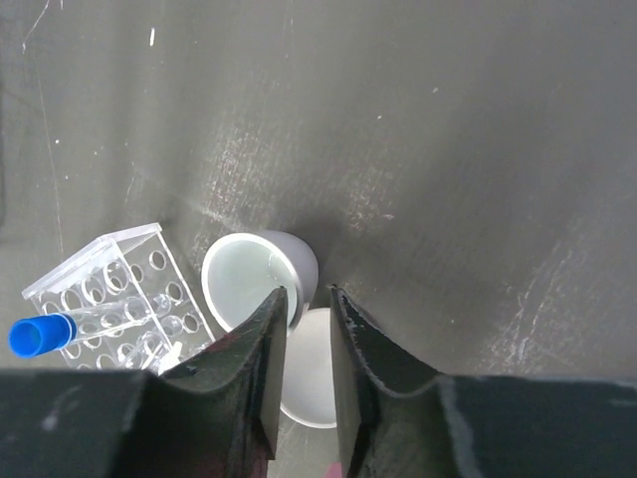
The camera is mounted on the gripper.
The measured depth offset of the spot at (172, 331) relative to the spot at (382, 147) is 5 cm.
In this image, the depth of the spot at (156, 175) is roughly 20 cm.
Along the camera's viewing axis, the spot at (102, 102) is 21 cm out.
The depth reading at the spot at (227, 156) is 19 cm.
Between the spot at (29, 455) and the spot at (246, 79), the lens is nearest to the spot at (29, 455).
